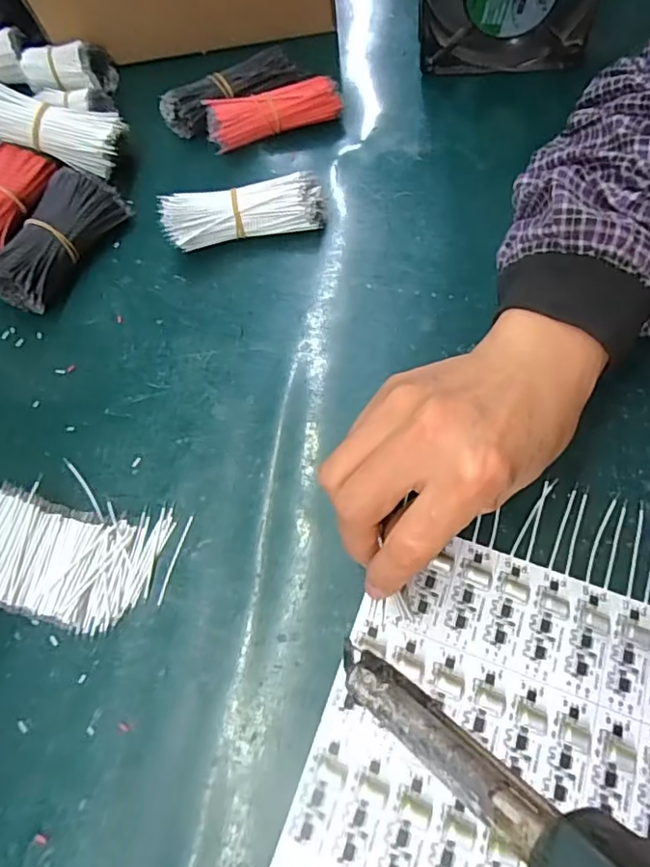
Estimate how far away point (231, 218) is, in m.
0.34
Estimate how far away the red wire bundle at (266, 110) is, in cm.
40.1
